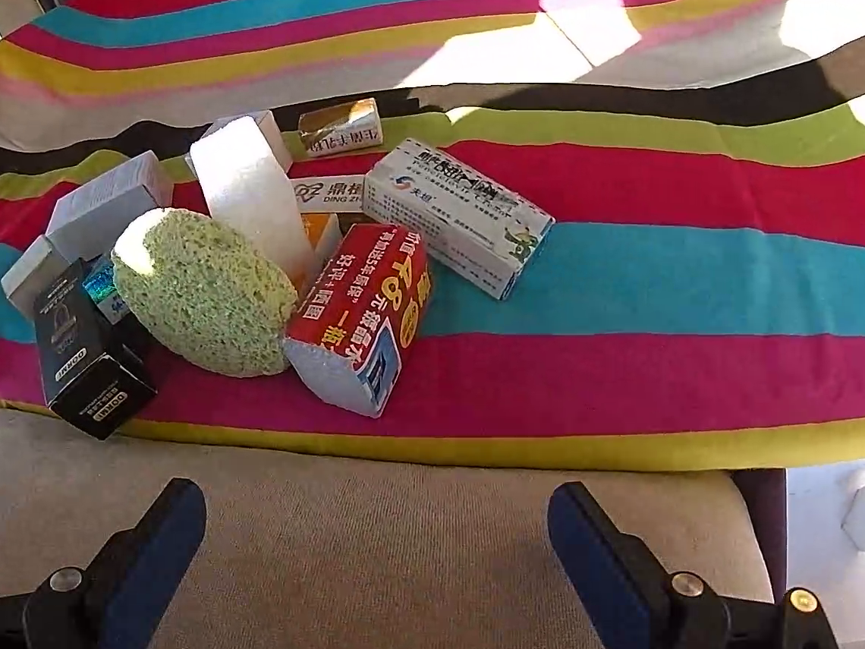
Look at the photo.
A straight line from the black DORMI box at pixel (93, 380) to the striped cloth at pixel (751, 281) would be two hundred ninety millimetres long.
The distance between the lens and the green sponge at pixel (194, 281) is one hundred forty-two millimetres.
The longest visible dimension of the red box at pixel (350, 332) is sixty-six millimetres.
